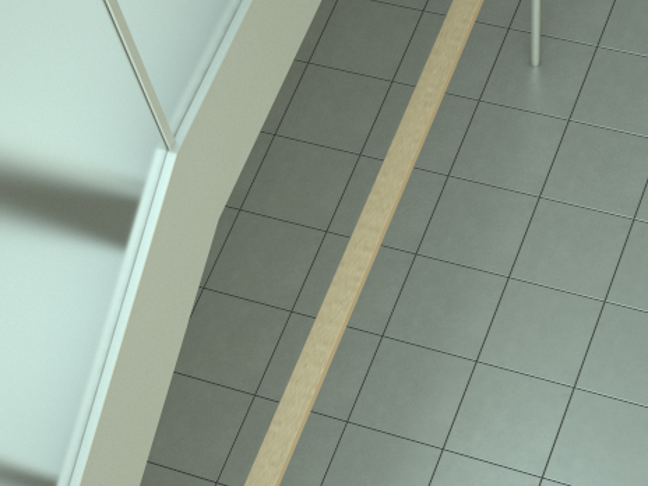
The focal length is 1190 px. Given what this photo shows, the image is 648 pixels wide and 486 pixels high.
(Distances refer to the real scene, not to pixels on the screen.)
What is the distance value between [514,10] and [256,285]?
4.58 feet

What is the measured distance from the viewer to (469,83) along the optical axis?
4.45 meters

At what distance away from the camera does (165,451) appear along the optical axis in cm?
381

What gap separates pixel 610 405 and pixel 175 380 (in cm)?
141

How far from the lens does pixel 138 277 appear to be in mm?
2236

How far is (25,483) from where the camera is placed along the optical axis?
2017mm

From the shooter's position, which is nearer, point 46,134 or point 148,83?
point 46,134

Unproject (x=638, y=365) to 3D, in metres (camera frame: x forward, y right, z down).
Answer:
(3.72, 0.98, 0.37)

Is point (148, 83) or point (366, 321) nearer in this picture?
point (148, 83)

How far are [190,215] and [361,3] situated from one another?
2510mm

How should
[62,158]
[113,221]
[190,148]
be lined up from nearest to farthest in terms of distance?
[62,158] < [113,221] < [190,148]

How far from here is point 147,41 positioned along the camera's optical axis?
7.08 ft

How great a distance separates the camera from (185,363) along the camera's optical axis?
398 cm

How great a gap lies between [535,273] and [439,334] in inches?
15.0

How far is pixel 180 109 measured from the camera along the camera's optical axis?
2309mm

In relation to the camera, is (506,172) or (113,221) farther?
(506,172)

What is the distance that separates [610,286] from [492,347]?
432 mm

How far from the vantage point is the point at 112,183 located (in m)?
2.13

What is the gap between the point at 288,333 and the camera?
399 centimetres

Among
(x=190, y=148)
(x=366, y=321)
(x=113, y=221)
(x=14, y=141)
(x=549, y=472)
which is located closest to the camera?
(x=14, y=141)

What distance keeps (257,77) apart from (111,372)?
0.69m

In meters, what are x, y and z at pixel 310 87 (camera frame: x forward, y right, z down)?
(4.55, -0.04, -0.52)

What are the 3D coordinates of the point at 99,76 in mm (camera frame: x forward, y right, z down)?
(2038, -349, -245)
